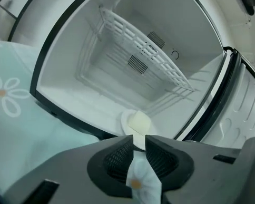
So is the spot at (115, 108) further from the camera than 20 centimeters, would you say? yes
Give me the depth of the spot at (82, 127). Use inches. around 6.6 inches
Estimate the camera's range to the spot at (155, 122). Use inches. around 12.3 inches
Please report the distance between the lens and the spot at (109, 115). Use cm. around 22.2 centimeters
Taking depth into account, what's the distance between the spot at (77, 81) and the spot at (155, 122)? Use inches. around 13.0 inches
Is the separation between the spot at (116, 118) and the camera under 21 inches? yes
